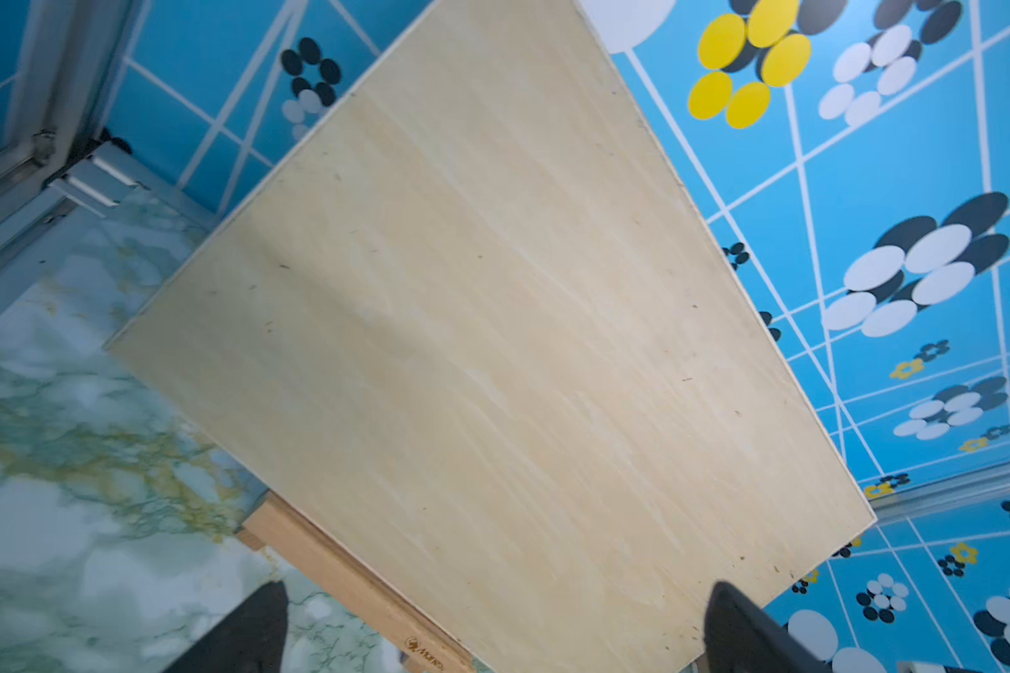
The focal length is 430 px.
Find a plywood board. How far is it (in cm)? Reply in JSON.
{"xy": [464, 338], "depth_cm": 25.1}
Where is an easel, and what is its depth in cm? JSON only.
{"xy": [276, 527], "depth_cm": 27.7}
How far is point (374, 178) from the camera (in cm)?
22.2
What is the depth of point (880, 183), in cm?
39.0
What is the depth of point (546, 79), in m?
0.215
